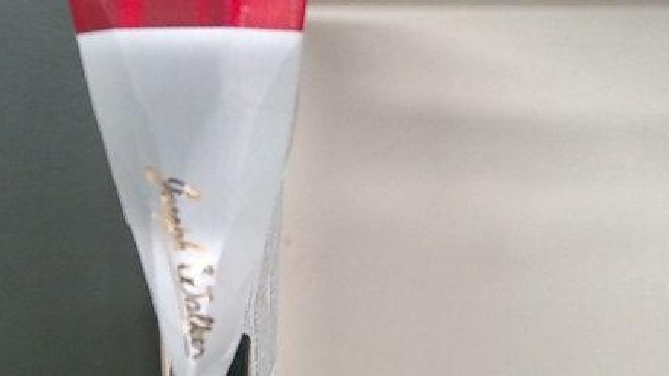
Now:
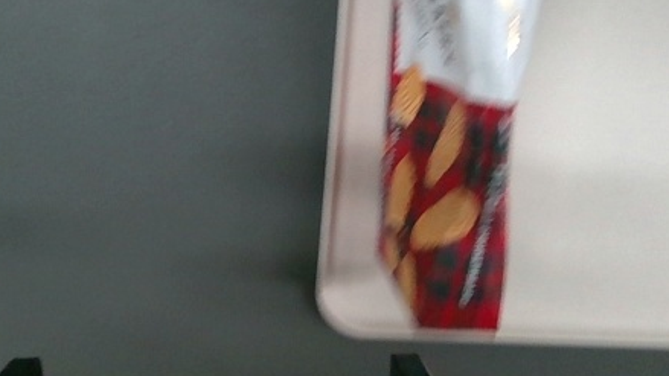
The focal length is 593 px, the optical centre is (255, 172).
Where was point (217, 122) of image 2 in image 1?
[33, 244]
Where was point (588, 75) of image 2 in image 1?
[457, 161]
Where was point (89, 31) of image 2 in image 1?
out of view
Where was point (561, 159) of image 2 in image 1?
[436, 256]
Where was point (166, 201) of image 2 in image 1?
out of view
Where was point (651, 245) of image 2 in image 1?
[548, 342]
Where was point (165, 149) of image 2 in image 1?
out of view
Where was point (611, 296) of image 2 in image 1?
out of view
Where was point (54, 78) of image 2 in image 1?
out of view
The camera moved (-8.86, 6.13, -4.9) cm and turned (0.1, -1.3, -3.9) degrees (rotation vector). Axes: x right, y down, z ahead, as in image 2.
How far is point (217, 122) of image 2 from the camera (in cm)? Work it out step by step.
Match in image 1: (33, 244)
Lens distortion: small
Corrected for the turn = (33, 244) rotated by (-0.1, 1.3, 3.9) degrees = (44, 230)
Parallax in x = 44 - 217 = -173 px
Pixels from centre = 44 - 255 = -211 px
Depth = (focal length * move right - pixels from centre * move ahead) / parallax = (593 * (-8.86) - (-211) * (-4.9)) / (-173) = (-5253.98 - 1033.9) / (-173) = -6287.88 / (-173) = 36.3 cm
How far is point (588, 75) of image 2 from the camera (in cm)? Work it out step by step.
Match in image 1: (457, 161)
Lens distortion: small
Corrected for the turn = (457, 161) rotated by (-0.1, 1.3, 3.9) degrees = (472, 176)
Parallax in x = 472 - 588 = -116 px
Pixels from centre = 472 - 255 = 217 px
Depth = (focal length * move right - pixels from centre * move ahead) / parallax = (593 * (-8.86) - 217 * (-4.9)) / (-116) = (-5253.98 - (-1063.3)) / (-116) = -4190.68 / (-116) = 36.1 cm
